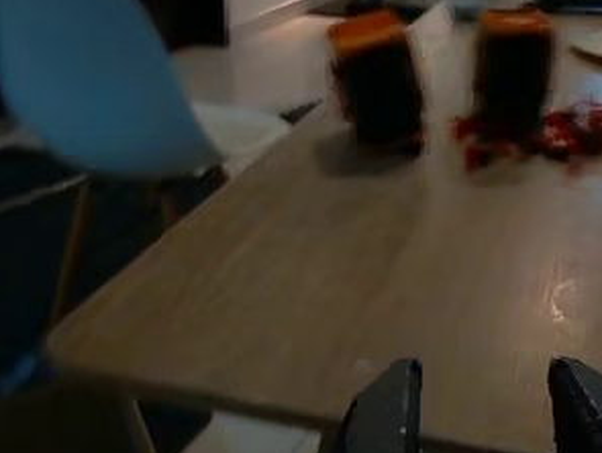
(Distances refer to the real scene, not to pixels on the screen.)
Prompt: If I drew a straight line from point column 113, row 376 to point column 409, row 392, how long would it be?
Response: Approximately 30.6cm

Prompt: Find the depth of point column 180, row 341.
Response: Approximately 40.3cm

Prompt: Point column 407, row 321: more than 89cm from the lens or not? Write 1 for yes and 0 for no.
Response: 0

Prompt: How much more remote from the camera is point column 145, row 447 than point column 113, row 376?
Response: Approximately 76.1cm

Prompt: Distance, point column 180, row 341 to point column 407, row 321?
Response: Approximately 11.1cm

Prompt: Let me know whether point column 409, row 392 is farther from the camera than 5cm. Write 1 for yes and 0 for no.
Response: 1

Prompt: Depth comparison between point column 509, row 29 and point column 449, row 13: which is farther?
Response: Point column 449, row 13

